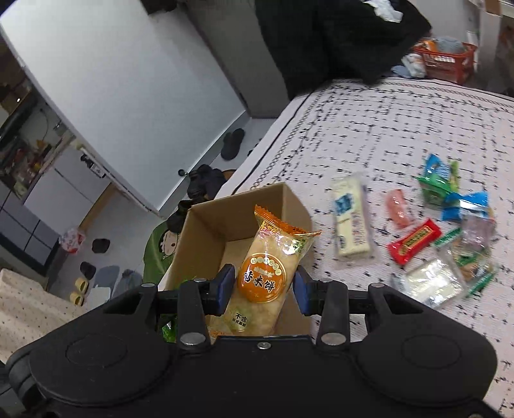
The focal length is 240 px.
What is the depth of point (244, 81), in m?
1.382
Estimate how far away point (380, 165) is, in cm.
34.1
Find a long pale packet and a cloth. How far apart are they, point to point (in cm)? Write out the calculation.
Long pale packet: pixel (352, 222), depth ~ 28.6 cm
Cloth: pixel (385, 122), depth ~ 38.0 cm
Gap across the image ~ 21.1 cm
Depth gap = 38.0 - 28.6 = 9.4 cm
Distance = sqrt(gap across the image**2 + depth gap**2) = sqrt(21.1**2 + 9.4**2) = 23.1 cm
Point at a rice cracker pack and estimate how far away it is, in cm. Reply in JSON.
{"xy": [270, 273], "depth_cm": 12.4}
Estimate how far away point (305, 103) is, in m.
0.523
